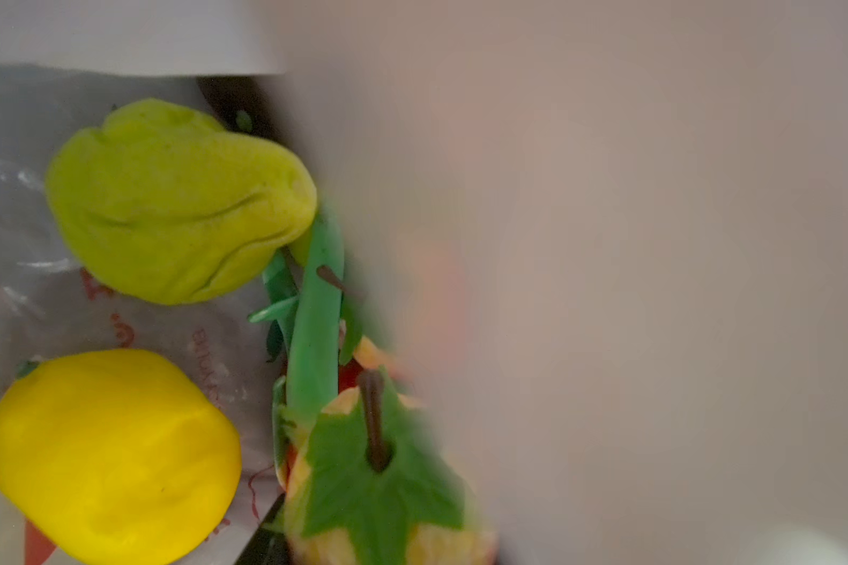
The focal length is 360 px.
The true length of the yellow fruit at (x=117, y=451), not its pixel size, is 8 cm.
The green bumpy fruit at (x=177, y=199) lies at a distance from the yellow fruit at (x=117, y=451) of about 7 cm.
